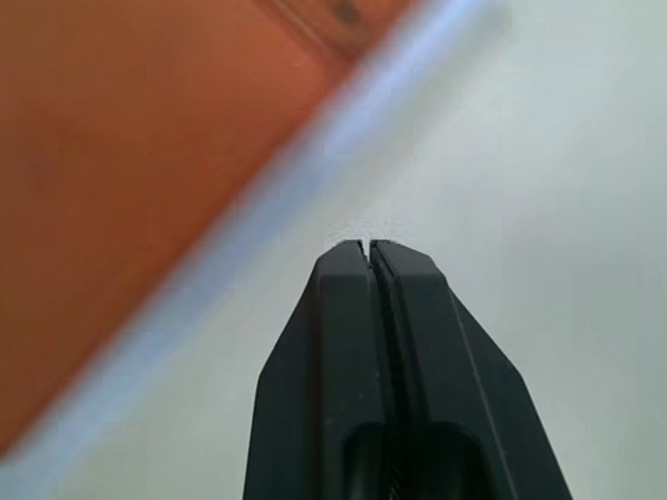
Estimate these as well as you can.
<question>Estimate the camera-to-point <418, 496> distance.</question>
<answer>6.5 cm.</answer>
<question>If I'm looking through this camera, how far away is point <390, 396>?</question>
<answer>6.7 cm.</answer>
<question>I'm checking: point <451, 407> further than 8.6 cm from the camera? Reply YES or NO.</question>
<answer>NO.</answer>
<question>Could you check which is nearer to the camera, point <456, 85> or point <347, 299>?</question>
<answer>Point <347, 299>.</answer>
